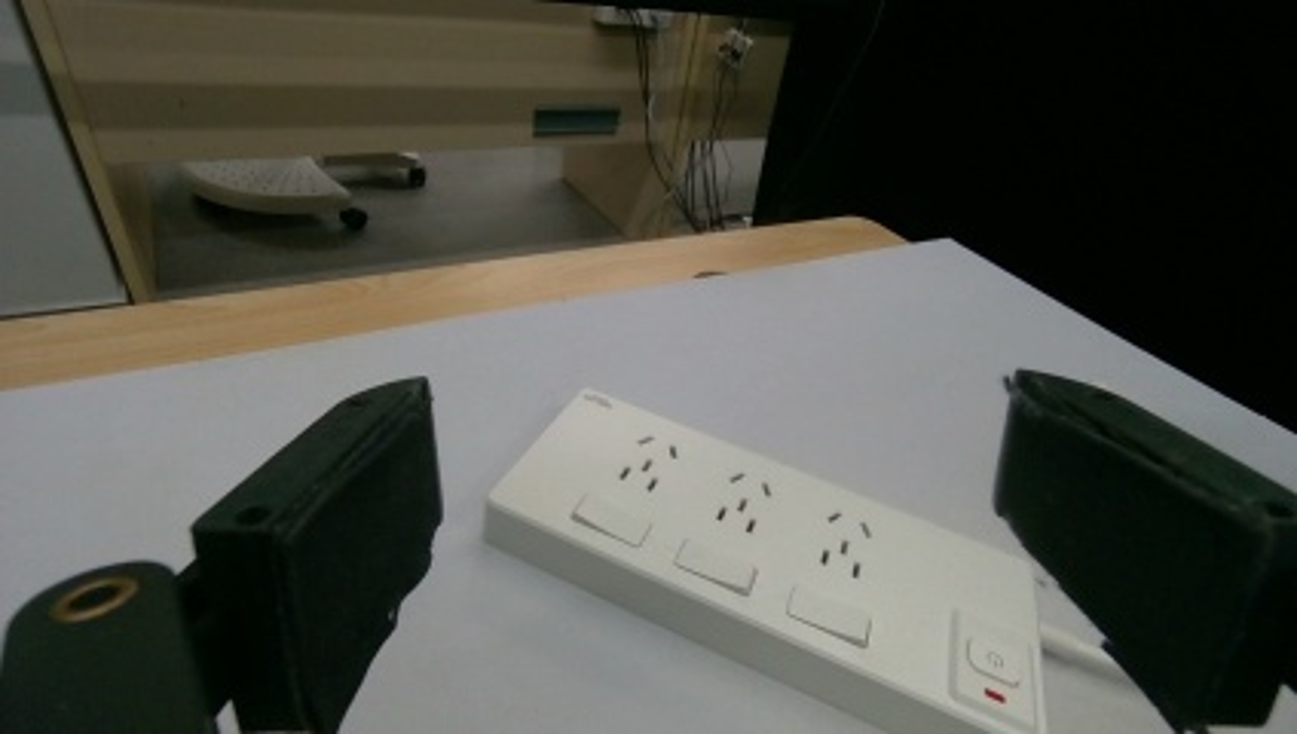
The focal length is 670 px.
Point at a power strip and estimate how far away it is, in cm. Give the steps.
Location: (870, 607)
Endpoints: (514, 468), (1039, 679)
Size in pixels = sqrt((1039 - 514)^2 + (679 - 468)^2) = 566 px
True size ≈ 21.0 cm
Depth = focal length * true size / size in pixels = 670 * 21.0 / 566 = 24.9 cm
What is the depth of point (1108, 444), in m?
0.075
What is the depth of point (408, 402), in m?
0.086
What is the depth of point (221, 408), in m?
0.310
